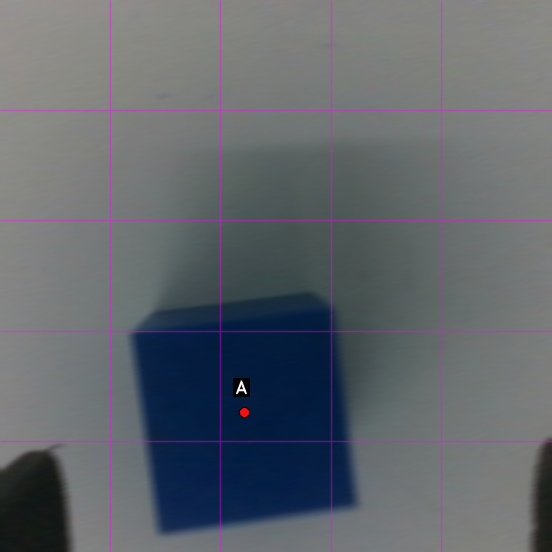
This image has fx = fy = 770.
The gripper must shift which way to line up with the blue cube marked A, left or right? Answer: Left.
